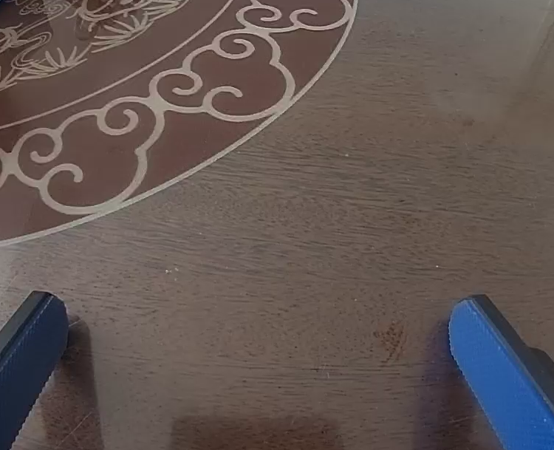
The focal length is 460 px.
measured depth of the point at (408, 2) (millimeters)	192
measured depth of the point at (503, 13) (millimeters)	194
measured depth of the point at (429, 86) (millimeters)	163
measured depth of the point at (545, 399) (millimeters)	69
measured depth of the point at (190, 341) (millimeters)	114
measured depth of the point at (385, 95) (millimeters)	159
